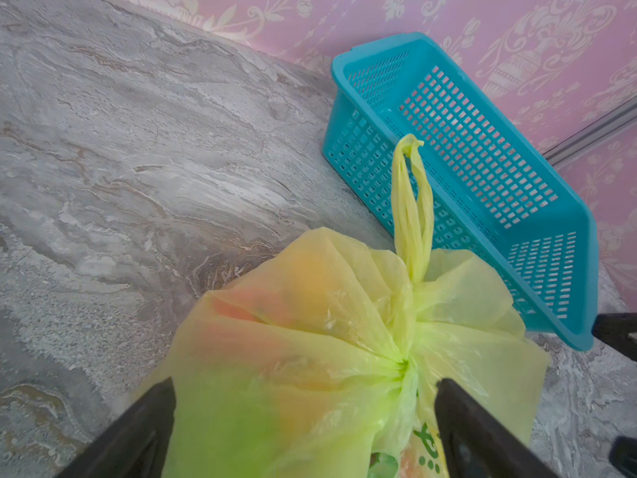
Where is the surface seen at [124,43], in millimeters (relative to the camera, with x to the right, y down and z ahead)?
(-213, -200, 309)

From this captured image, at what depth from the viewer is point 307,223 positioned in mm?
328

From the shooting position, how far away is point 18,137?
0.740 ft

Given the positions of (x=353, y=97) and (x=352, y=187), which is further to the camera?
(x=352, y=187)

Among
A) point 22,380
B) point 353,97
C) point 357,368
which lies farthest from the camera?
point 353,97

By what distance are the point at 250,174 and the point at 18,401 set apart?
0.24 m

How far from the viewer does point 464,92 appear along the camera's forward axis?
1.448ft

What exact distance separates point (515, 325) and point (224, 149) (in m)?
0.29

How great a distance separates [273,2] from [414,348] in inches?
16.76

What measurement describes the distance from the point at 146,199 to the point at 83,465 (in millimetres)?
231

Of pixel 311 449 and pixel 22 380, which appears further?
pixel 22 380

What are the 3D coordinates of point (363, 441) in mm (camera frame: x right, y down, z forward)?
(21, 88, 146)

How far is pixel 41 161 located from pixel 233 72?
0.23m

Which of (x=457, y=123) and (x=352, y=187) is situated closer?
(x=352, y=187)

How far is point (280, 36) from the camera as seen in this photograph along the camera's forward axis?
0.43m

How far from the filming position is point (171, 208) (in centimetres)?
26.2

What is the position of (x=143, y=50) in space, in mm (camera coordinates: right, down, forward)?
(-197, -198, 318)

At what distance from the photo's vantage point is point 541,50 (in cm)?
50.7

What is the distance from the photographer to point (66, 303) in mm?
201

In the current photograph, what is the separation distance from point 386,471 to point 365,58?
344 millimetres

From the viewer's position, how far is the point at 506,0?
1.405ft

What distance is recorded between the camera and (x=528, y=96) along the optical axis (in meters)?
0.59

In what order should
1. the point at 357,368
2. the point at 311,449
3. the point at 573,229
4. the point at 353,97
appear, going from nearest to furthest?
the point at 311,449 → the point at 357,368 → the point at 353,97 → the point at 573,229
